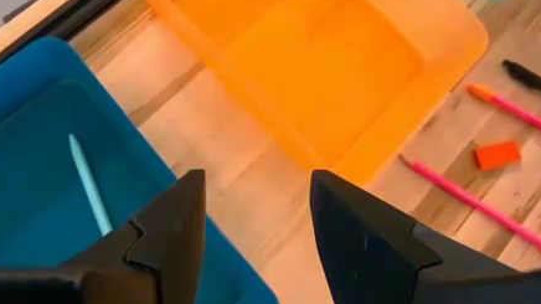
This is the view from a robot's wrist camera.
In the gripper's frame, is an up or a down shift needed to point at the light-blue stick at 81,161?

down

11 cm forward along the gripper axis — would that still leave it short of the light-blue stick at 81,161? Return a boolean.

true

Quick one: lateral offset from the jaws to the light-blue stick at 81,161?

left: 13.0 cm

